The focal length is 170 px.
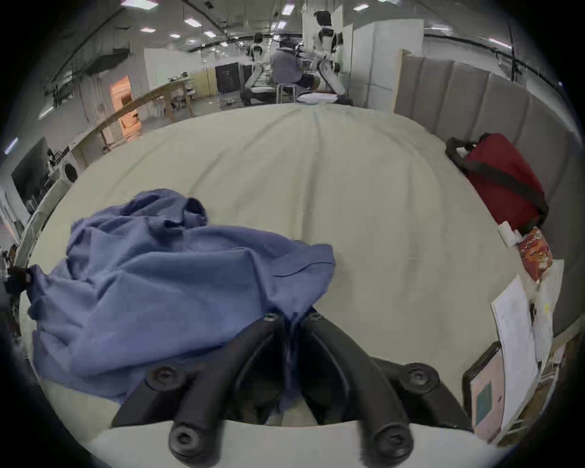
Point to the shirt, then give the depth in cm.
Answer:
[151,285], 9.0 cm

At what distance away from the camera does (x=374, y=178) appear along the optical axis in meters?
0.23

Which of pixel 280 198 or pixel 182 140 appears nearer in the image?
pixel 280 198

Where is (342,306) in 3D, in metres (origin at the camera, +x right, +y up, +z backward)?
(0.038, -0.055, -0.121)

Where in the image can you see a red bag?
(503, 184)

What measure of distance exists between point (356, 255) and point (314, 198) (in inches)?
3.26

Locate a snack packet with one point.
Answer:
[534, 253]

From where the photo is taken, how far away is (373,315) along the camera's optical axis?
115 mm

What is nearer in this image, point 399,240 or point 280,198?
point 399,240

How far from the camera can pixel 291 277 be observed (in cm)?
10.4

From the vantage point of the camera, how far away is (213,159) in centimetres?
27.2

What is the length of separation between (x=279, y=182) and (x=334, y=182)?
0.07 meters

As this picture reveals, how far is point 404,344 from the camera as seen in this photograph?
98 mm

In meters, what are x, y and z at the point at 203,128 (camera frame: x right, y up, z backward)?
(-0.288, 0.342, -0.441)

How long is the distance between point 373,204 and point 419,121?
67.0 centimetres

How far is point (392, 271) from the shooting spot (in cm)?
13.7

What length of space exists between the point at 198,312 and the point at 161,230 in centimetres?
7.5

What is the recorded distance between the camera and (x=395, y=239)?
15.8 centimetres

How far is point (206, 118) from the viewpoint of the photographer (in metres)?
0.55

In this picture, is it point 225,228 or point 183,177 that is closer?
point 225,228
